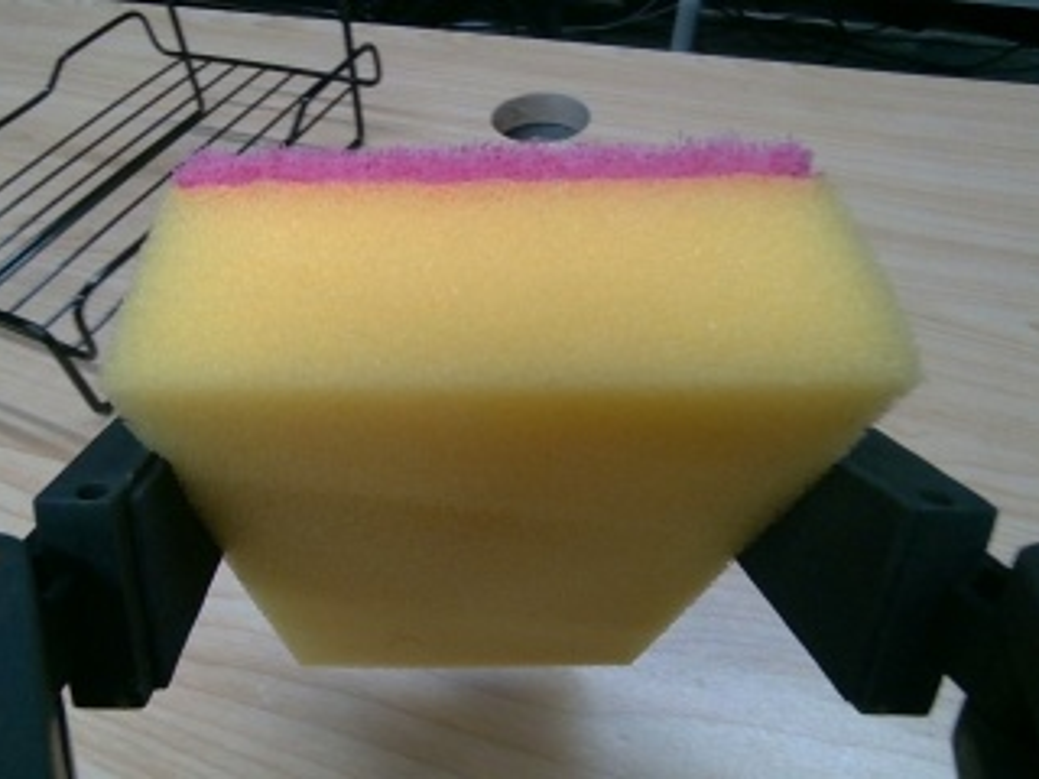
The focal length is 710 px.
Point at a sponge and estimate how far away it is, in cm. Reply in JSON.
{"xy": [498, 365], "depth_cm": 5.3}
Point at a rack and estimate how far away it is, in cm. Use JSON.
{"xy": [14, 251], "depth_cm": 32.7}
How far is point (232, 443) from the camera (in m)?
0.061
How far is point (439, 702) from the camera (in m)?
0.182
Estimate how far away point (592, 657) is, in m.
0.132
